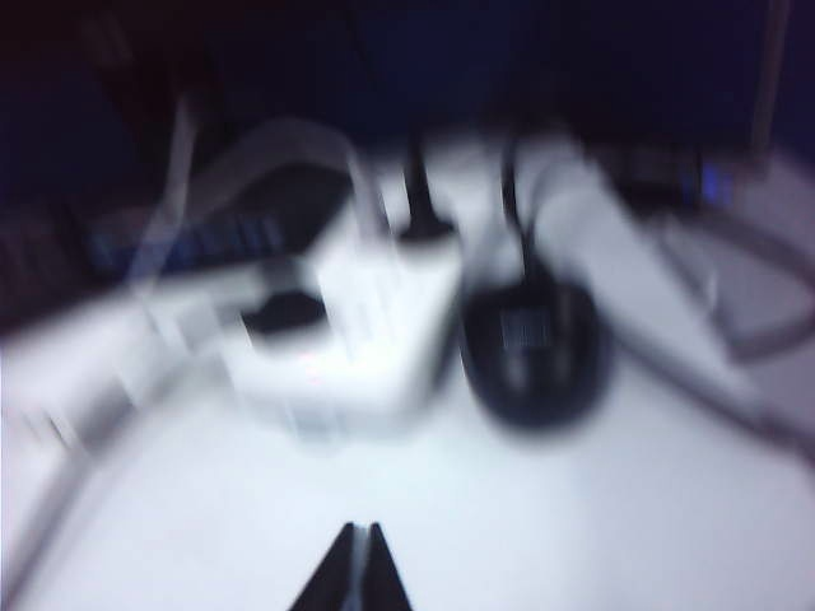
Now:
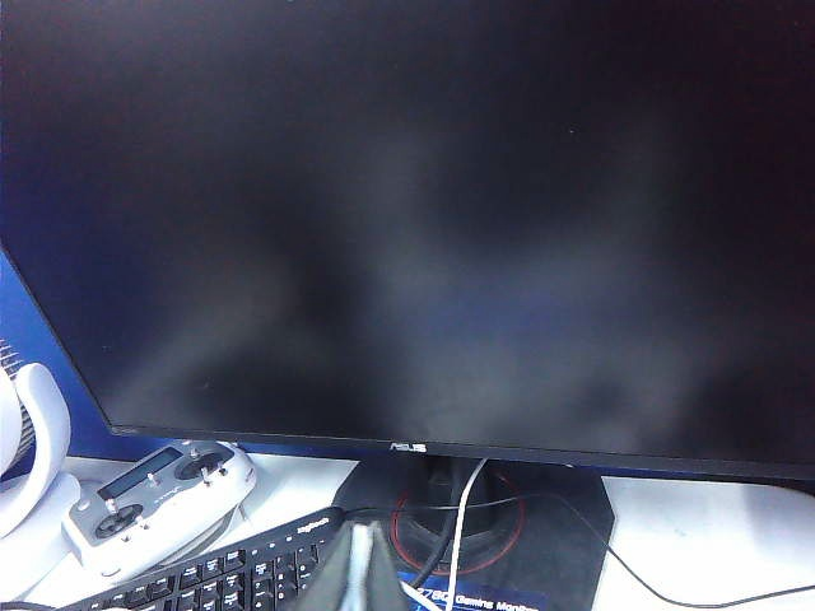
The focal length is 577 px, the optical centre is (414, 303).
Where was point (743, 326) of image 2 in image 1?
out of view
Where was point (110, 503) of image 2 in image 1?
out of view
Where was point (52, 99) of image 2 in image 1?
out of view
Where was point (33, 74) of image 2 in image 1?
out of view
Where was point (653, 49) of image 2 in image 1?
out of view
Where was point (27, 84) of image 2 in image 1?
out of view
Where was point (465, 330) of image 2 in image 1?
out of view
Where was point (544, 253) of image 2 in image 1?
out of view
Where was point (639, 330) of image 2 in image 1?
out of view
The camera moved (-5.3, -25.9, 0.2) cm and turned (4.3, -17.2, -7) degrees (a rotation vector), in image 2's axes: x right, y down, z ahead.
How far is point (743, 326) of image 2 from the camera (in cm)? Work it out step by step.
Match in image 1: out of view, so can't triangulate
Depth by eye ≈ 30.8 cm
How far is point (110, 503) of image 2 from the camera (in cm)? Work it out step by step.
Match in image 1: out of view, so can't triangulate
Depth by eye ≈ 59.4 cm
